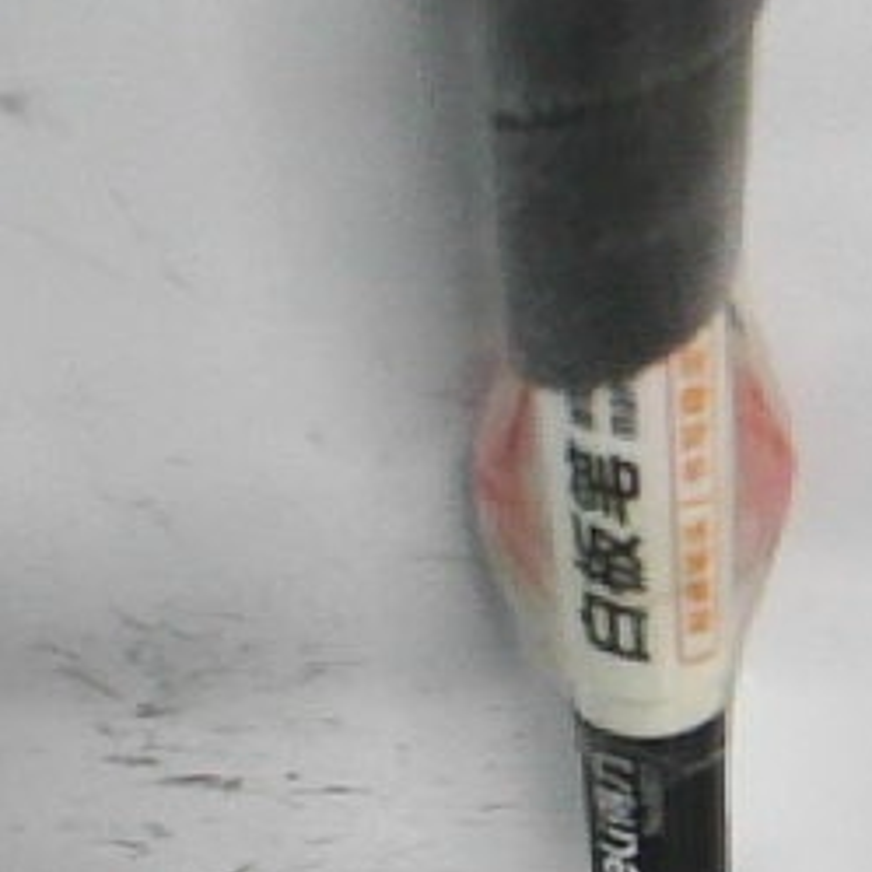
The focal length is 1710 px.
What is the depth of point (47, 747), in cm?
18.7
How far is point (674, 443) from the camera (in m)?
0.138
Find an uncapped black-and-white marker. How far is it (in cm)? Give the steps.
Position in the image: (628, 583)
Endpoints: (474, 499), (789, 499)
Span in the image = 789 - 474 = 315 px
Physical span ≈ 2.9 cm
Distance from the camera = focal length × physical span / span in the image = 1710 × 2.9 / 315 = 15.7 cm
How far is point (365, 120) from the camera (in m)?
0.144
